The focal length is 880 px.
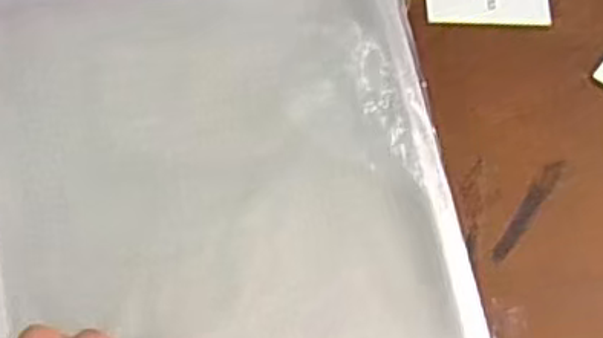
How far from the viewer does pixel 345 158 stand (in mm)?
584

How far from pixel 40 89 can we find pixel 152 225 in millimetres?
120

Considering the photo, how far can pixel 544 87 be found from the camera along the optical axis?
0.669 metres

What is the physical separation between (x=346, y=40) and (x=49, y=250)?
0.774 ft

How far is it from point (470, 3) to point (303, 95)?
0.561ft

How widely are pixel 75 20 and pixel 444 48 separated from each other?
0.868 ft

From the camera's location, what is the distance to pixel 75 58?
59.2cm

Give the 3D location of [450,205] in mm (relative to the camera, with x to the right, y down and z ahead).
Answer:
(96, 25, 593)

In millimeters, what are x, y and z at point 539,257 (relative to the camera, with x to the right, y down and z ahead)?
(157, 61, 614)

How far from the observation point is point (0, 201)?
560 mm

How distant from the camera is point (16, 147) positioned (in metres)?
0.573

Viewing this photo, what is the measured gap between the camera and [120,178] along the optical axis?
0.578 meters

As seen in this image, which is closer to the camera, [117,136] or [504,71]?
[117,136]

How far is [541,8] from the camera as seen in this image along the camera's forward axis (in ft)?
2.277

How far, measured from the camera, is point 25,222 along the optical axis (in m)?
0.558

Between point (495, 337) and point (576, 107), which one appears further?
point (576, 107)

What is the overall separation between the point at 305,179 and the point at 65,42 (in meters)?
0.188

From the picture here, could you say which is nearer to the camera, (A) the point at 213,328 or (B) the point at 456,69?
(A) the point at 213,328

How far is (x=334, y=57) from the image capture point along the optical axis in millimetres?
591

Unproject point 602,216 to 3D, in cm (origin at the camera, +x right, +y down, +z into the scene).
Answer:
(20.1, 3.4, 62.8)

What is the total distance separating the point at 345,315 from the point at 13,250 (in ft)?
0.713
